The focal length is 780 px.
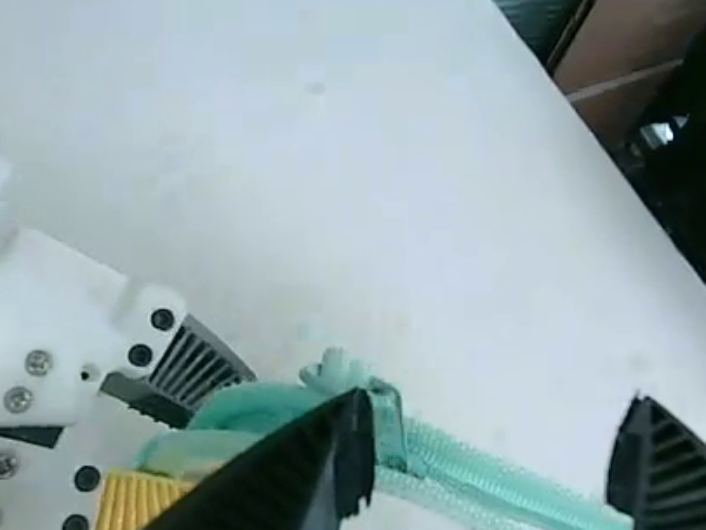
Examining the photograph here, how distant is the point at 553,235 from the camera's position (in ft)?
1.786

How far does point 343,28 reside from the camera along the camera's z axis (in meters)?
0.581

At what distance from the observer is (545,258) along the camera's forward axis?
529mm

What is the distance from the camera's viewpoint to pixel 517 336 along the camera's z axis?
0.483 meters

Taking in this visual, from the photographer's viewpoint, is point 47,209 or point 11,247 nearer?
point 11,247

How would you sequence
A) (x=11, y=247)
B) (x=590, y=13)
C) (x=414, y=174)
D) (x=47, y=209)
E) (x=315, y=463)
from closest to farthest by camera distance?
(x=315, y=463) → (x=11, y=247) → (x=47, y=209) → (x=414, y=174) → (x=590, y=13)

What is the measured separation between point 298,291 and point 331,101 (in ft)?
0.509

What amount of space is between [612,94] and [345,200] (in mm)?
1191

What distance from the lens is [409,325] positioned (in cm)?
46.0

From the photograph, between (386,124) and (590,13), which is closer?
(386,124)

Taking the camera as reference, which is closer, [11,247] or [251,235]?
[11,247]

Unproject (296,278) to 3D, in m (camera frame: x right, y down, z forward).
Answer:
(-0.032, 0.008, 0.452)

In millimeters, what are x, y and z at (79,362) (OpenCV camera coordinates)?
(-63, 23, 187)

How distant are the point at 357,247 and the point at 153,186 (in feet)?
0.397

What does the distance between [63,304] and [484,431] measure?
0.299 metres

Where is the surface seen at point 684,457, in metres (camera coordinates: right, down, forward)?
(0.047, 0.027, 0.107)

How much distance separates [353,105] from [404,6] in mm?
127

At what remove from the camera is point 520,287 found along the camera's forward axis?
506 millimetres

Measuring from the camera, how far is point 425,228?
50.7cm

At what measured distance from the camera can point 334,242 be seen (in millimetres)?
477

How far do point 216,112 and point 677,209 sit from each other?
523mm

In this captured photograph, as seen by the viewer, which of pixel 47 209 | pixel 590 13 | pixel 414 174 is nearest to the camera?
pixel 47 209

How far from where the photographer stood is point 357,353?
43.8 centimetres
